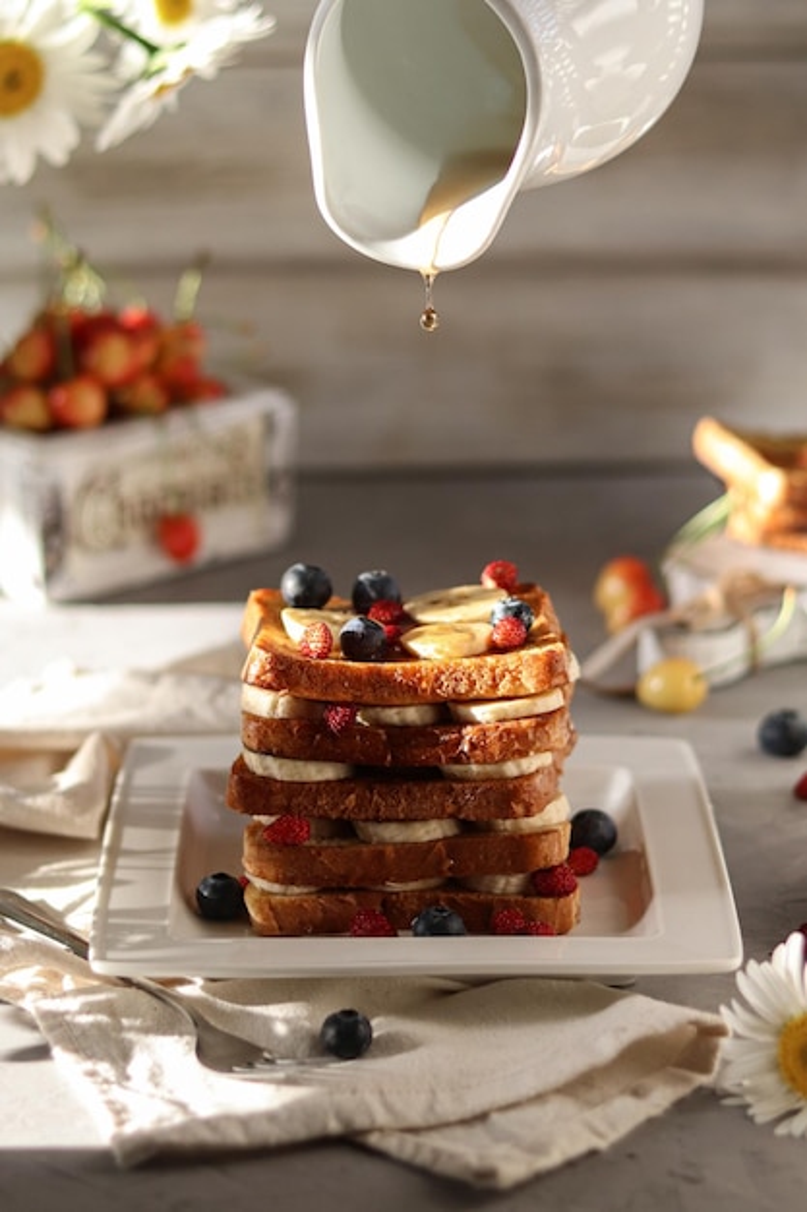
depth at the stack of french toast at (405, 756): 88 cm
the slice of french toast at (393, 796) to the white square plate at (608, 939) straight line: 8 cm
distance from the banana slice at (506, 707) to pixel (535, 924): 7 cm
